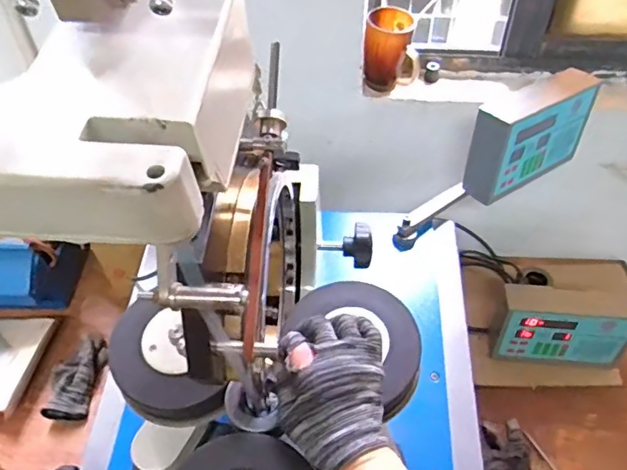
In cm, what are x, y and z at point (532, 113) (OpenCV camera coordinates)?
(31.6, -17.5, 74.7)

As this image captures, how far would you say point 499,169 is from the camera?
2.512 feet

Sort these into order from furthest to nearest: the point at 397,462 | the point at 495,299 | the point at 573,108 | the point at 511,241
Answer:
the point at 511,241, the point at 495,299, the point at 573,108, the point at 397,462

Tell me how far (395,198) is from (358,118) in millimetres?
180

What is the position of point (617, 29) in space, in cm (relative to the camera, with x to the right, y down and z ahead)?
(51.3, -34.7, 86.5)

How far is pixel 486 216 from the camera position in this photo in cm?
111.2

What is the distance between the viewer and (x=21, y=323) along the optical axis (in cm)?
99.1

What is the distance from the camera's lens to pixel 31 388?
3.155 feet

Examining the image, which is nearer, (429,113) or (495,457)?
(495,457)

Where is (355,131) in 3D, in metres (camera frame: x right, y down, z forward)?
(0.075, -0.185, 0.933)

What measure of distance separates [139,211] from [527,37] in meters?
0.89

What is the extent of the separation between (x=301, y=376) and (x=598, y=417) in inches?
27.35

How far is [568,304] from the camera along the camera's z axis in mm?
868

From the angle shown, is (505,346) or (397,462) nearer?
(397,462)

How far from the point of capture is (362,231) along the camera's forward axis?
70.3 cm

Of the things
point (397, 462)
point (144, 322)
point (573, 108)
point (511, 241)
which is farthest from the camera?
point (511, 241)

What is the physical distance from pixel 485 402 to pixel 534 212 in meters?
0.41

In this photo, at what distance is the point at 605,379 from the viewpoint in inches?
36.13

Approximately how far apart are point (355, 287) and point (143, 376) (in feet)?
0.70

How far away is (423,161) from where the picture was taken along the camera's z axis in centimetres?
94.8

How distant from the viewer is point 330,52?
0.84 meters

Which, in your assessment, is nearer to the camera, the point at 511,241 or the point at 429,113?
the point at 429,113

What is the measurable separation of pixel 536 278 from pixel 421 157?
33.2cm
